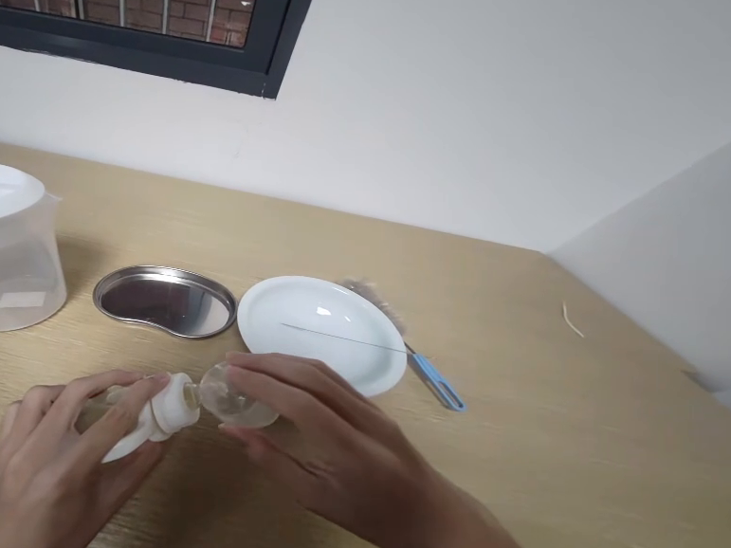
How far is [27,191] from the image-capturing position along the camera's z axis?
0.143 m

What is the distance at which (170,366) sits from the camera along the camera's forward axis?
0.286 metres

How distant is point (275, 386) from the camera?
166 mm

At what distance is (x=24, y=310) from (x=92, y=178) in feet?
1.362

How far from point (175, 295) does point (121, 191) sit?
316 millimetres

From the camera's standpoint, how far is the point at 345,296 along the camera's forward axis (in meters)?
0.430

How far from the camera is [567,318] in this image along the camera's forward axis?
784mm

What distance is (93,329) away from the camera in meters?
0.268

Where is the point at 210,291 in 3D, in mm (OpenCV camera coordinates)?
(-202, 39, 384)

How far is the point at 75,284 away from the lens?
0.297 m

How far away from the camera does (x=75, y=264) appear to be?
1.055 ft

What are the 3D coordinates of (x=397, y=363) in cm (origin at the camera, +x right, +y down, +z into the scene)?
(2.7, 12.8, 39.1)

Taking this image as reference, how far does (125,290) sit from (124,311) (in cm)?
6.1

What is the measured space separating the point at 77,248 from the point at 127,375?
1.161ft

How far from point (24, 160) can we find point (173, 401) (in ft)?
2.551

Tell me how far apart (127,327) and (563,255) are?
3.677 ft

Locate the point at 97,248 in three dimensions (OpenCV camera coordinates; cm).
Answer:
(-41.4, -4.7, 35.8)

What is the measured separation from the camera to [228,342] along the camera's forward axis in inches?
13.79
